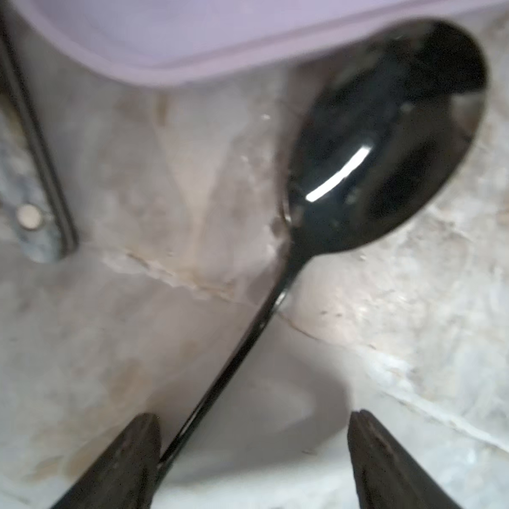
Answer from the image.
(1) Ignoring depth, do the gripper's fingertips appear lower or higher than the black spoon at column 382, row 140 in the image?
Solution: lower
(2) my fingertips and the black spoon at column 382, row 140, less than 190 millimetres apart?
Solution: yes
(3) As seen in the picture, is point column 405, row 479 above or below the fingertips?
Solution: below
